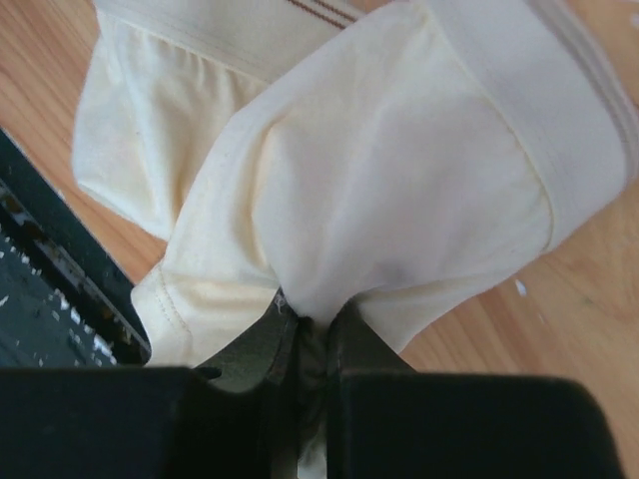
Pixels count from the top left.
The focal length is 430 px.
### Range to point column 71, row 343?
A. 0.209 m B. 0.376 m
A.

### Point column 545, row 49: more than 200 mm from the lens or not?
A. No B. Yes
A.

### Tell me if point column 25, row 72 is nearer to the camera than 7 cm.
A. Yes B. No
B.

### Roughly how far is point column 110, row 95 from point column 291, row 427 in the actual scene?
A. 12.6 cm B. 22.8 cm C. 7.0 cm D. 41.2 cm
A.

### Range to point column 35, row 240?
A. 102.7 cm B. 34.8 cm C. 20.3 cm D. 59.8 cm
C.

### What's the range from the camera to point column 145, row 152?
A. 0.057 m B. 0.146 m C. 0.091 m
B.

